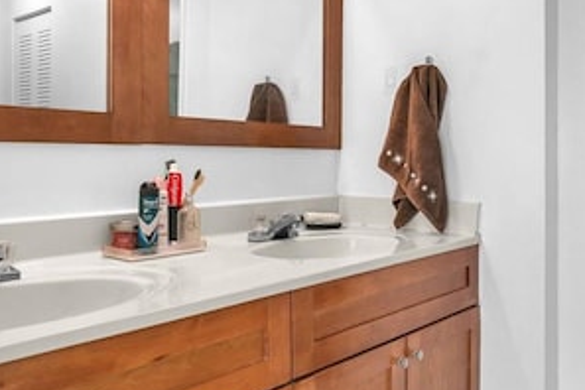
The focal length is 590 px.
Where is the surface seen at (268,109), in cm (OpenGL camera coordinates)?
(-7, 28, -190)

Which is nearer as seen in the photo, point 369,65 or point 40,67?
point 40,67

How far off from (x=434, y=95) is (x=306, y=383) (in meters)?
0.97

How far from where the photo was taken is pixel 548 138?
1.60 m

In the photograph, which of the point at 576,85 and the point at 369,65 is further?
the point at 369,65

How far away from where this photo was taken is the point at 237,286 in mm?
1092

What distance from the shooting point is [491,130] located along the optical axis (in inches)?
66.3

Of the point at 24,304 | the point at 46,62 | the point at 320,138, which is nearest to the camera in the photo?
the point at 24,304

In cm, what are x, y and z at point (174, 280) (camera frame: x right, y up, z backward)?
(-22, -16, -118)

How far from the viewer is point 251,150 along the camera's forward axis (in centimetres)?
188

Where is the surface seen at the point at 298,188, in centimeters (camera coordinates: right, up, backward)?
(3, 3, -200)

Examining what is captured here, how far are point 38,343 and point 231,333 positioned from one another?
34 centimetres

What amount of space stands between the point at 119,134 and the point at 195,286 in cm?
59

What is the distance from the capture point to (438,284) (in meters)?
1.58

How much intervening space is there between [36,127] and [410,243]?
3.16 feet

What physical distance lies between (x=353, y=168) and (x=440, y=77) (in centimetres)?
47

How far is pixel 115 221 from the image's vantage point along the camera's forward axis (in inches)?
60.1

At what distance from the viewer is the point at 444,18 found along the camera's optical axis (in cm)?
178

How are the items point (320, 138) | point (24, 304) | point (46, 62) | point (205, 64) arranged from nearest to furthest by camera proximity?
point (24, 304)
point (46, 62)
point (205, 64)
point (320, 138)

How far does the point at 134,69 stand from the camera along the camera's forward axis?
1548mm

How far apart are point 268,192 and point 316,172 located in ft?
0.71

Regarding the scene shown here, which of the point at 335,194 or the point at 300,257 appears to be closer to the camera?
the point at 300,257

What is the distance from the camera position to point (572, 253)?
165cm
